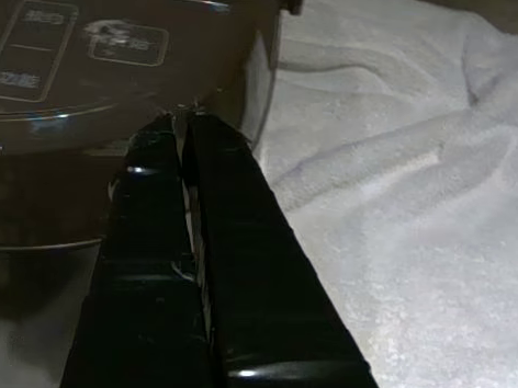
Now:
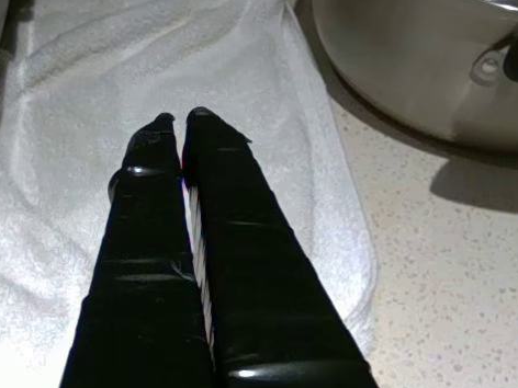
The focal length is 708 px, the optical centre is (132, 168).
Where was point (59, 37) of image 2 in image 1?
[300, 167]
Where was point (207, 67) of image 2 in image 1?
[466, 220]
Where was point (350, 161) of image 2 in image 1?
out of view
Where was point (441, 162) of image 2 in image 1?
out of view
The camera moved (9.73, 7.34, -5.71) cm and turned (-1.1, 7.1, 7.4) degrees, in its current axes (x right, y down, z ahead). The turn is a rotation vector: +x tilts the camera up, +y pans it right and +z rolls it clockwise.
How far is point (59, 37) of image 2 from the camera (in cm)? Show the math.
In image 1: (300, 167)
Lens distortion: small
Corrected for the turn = (300, 167) rotated by (1.1, -7.1, -7.4) degrees = (207, 138)
Parallax in x = 207 − 59 = 148 px
Pixels from centre = 207 − 132 = 75 px
Depth = (focal length × move right − pixels from centre × move ahead) ÷ parallax = (708 × 9.73 − 75 × (-5.71)) ÷ 148 = (6888.84 − (-428.25)) ÷ 148 = 7317.09 ÷ 148 = 49.4 cm
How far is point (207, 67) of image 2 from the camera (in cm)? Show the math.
In image 1: (466, 220)
Lens distortion: small
Corrected for the turn = (466, 220) rotated by (1.1, -7.1, -7.4) degrees = (367, 168)
Parallax in x = 367 − 207 = 160 px
Pixels from centre = 367 − 132 = 235 px
Depth = (focal length × move right − pixels from centre × move ahead) ÷ parallax = (708 × 9.73 − 235 × (-5.71)) ÷ 160 = (6888.84 − (-1341.85)) ÷ 160 = 8230.69 ÷ 160 = 51.4 cm
